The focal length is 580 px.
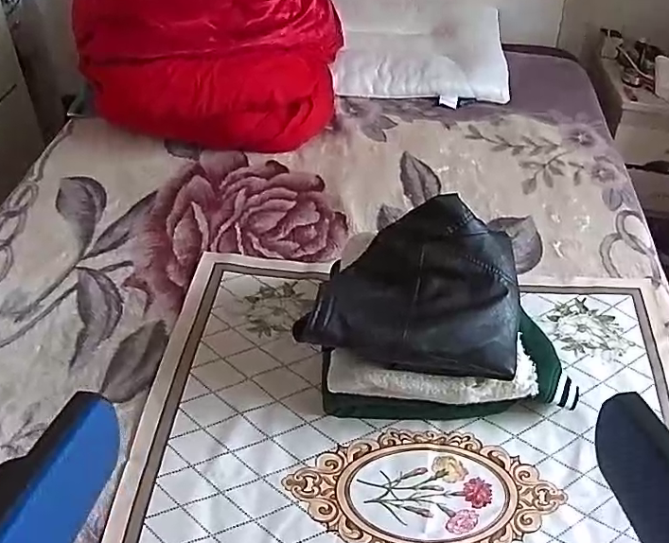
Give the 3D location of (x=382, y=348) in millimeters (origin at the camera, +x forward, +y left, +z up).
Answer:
(703, -58, -94)

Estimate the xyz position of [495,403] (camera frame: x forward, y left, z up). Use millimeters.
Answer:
(797, -229, -192)

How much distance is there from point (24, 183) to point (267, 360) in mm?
772

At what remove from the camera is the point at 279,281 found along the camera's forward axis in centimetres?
101.3

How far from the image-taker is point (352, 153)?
126.1 centimetres

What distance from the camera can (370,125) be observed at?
1.325 meters

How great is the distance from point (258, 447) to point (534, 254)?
60.0 cm

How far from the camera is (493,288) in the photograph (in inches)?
29.06

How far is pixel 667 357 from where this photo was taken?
0.852 metres

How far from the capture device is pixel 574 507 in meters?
0.691

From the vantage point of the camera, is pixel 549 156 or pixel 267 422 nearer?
pixel 267 422

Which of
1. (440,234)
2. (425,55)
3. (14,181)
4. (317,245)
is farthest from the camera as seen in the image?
(14,181)

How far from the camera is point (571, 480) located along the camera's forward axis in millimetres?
719

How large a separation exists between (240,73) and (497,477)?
899 mm

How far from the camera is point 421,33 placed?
145.3 cm

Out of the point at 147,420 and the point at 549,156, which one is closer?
the point at 147,420

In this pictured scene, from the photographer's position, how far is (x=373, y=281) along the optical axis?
742 mm

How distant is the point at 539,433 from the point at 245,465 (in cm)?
41.6

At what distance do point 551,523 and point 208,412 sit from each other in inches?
19.92

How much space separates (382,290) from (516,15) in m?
1.187

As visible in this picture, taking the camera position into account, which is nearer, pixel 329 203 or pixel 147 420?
pixel 147 420

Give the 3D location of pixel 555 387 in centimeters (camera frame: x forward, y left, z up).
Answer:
(77.9, -31.5, -17.0)

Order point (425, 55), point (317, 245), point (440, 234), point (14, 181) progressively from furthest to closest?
1. point (14, 181)
2. point (425, 55)
3. point (317, 245)
4. point (440, 234)
